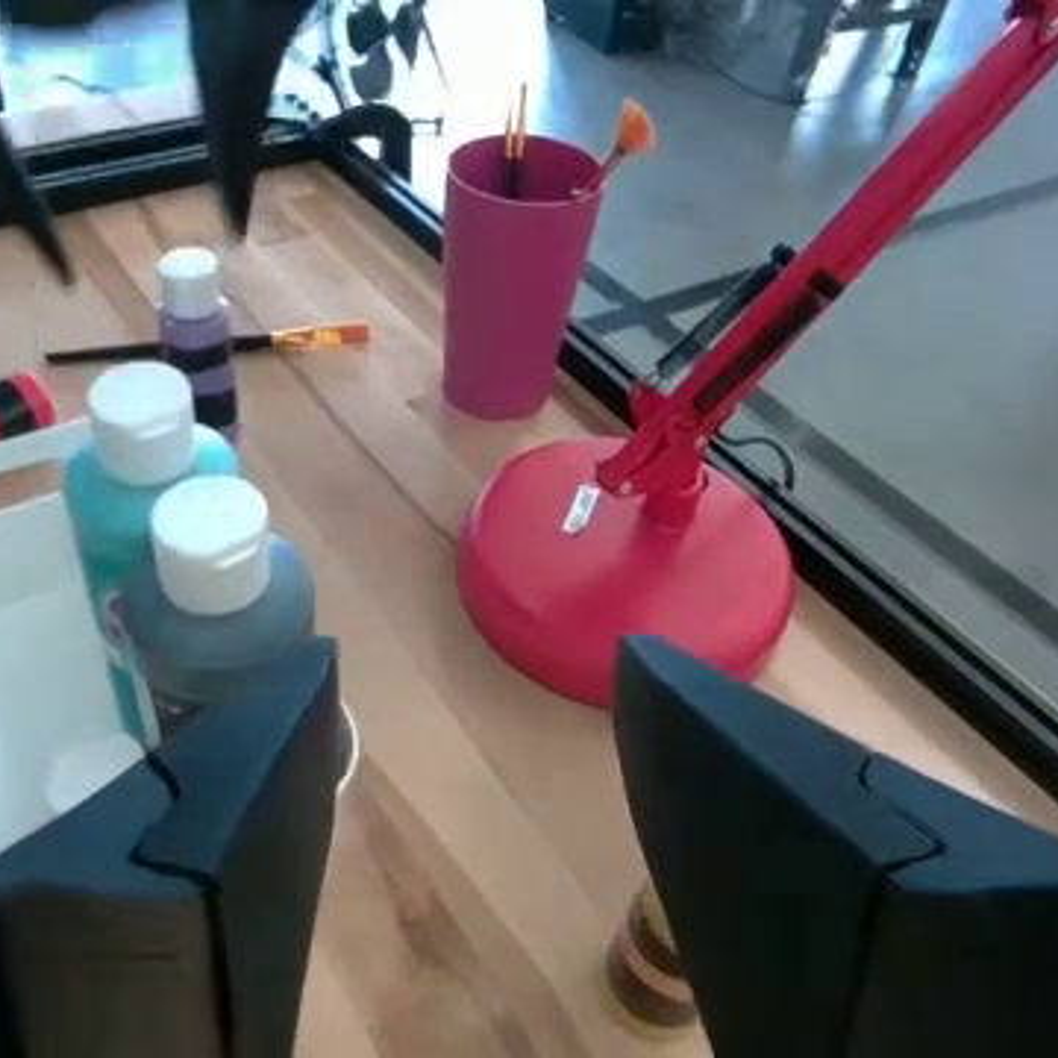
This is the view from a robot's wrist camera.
Out of the darker blue bottle seen at (221, 601) and the pink cup seen at (506, 280), which is closer in?
Answer: The darker blue bottle.
Give your best guess for how wide the pink cup seen at (506, 280) is.
Answer: 64 millimeters.
Looking at this picture, how long is the pink cup seen at (506, 280)?
Answer: 128 millimeters.
